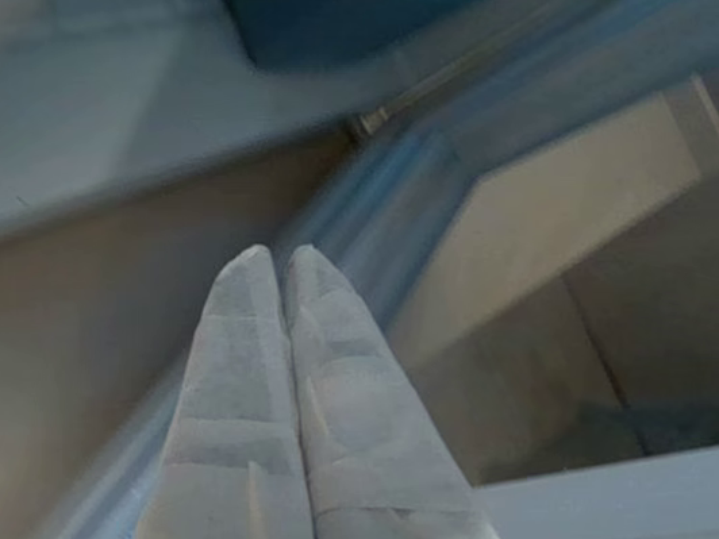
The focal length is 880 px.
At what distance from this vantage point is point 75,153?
0.32m

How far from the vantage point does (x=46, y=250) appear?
35.6cm

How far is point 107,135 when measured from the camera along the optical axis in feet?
1.10

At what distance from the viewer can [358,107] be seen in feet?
1.53

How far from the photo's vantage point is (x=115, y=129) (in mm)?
340

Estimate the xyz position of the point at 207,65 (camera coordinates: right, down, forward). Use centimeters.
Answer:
(-6.8, -8.9, 38.7)

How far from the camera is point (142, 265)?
0.39 m

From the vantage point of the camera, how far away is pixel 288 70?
1.382ft

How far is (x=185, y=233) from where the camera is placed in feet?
1.37

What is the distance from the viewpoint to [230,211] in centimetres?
44.2

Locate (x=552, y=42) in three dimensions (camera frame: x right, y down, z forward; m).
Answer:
(0.079, -0.096, 0.405)
